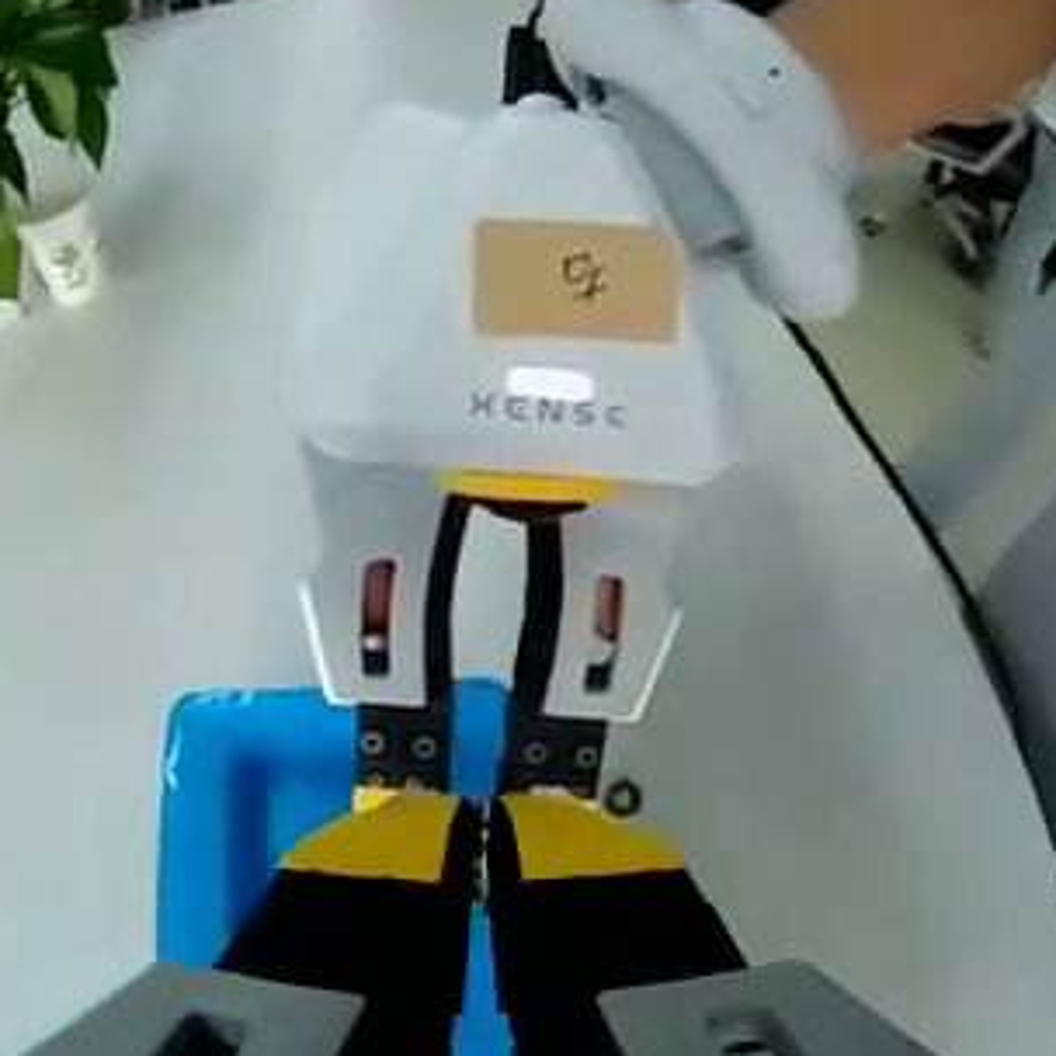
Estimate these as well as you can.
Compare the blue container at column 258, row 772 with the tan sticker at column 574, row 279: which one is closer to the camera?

tan sticker

